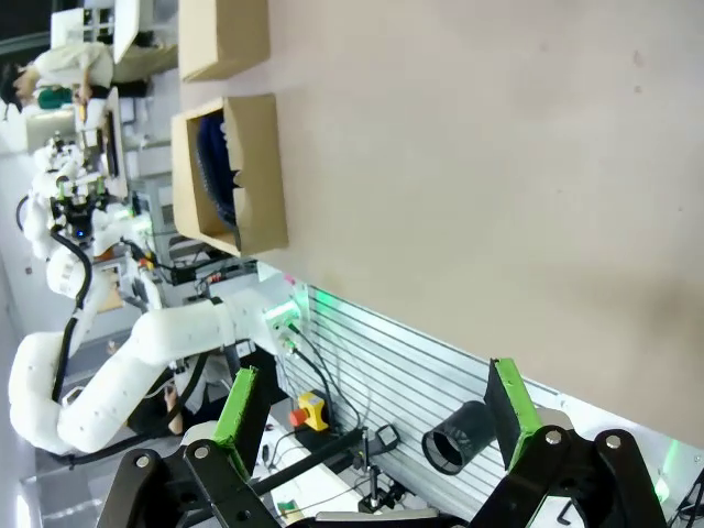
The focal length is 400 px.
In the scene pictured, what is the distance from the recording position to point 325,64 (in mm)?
460

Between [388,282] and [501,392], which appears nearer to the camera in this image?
[501,392]

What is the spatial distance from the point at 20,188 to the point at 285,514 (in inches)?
200.61

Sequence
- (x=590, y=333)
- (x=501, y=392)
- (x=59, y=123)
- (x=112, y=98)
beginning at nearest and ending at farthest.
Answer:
(x=501, y=392), (x=590, y=333), (x=112, y=98), (x=59, y=123)

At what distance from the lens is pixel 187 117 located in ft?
2.118

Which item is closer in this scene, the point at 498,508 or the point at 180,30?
the point at 498,508

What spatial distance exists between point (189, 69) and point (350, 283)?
456 millimetres

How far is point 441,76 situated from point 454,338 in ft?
0.885

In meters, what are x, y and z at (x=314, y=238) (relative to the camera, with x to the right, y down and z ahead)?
(-0.056, -0.049, 0.580)

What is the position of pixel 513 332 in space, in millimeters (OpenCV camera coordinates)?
(153, 58, 358)

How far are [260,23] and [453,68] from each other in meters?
0.357

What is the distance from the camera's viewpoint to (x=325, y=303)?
0.874 metres

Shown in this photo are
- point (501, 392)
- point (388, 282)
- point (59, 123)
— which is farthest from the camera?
point (59, 123)

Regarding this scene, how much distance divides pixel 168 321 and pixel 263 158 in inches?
16.25

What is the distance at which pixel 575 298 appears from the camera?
0.985 ft

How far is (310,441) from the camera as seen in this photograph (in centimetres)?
95.4

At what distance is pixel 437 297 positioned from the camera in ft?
1.392

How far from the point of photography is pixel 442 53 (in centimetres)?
33.2

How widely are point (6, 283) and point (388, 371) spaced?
18.019 ft

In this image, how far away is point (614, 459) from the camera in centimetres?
7.9

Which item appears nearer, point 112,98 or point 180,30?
point 180,30

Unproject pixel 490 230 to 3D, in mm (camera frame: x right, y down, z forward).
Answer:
(126, -38, 352)

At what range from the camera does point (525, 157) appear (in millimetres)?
304
